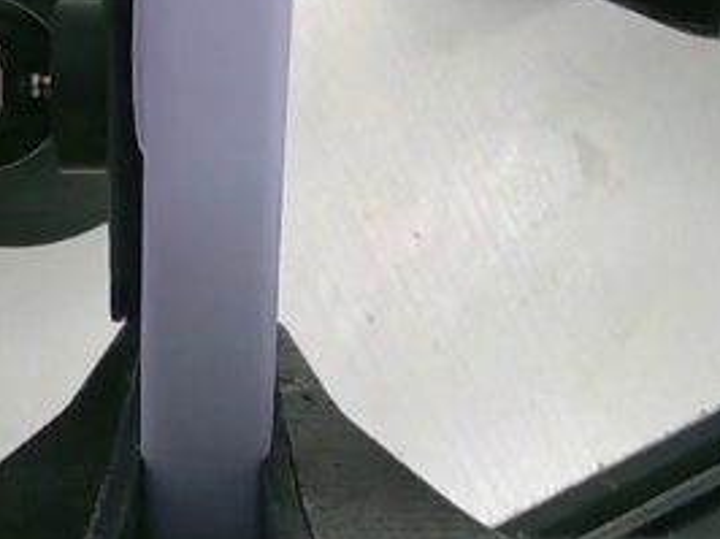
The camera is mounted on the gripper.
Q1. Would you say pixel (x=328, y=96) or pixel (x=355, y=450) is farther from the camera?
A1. Pixel (x=328, y=96) is the farther one.

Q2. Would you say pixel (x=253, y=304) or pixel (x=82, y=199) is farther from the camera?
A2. Pixel (x=82, y=199) is the farther one.

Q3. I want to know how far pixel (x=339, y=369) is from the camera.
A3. 0.385 meters from the camera.

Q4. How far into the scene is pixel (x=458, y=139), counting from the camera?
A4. About 0.373 meters.

